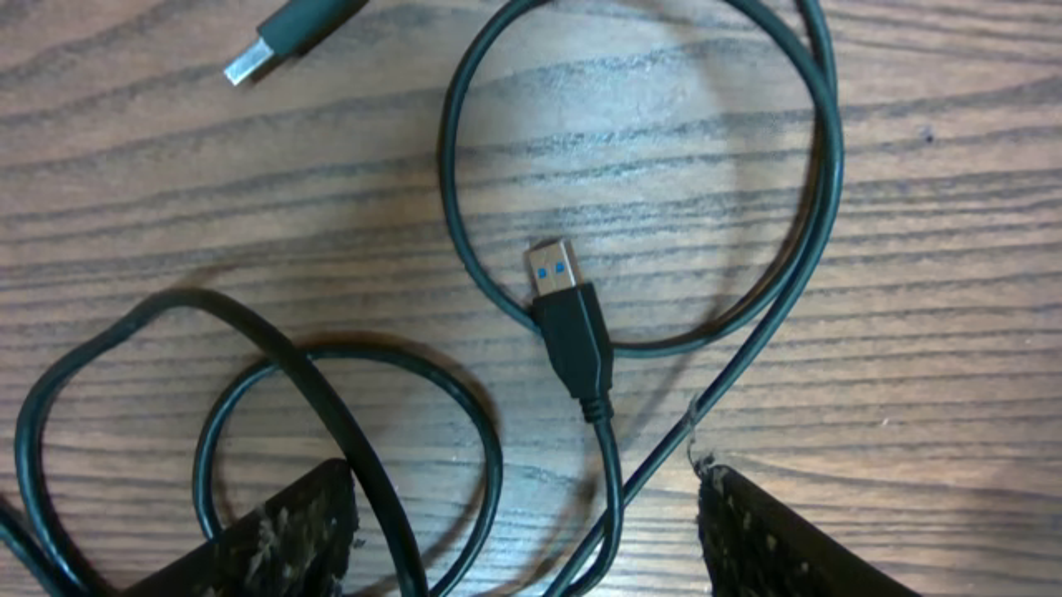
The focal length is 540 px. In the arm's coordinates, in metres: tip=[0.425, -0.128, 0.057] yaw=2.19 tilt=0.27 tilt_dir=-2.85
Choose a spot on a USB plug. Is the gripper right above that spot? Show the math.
USB plug: at (566, 307)
Going straight down, the gripper lands at: (510, 374)
Gap right in the picture ≈ 0.014 m
Gap up in the picture ≈ 0.022 m
Picture right, in the arm's axes = (cos(yaw), sin(yaw)) = (cos(2.19), sin(2.19)) = (-0.580, 0.814)
Picture up, in the arm's axes = (-sin(yaw), cos(yaw)) = (-0.814, -0.580)
Move = gap right · picture right + gap up · picture up = 0.014 · (-0.580, 0.814) + 0.022 · (-0.814, -0.580) = (-0.026, -0.001) m
Target = tip + move = (0.425, -0.128) + (-0.026, -0.001) = (0.399, -0.129) m
Length of the move = √((-0.026)² + (-0.001)²) = 0.026 m
Lined up (within 0.02 m)? 0.026 ≥ 0.02, so no
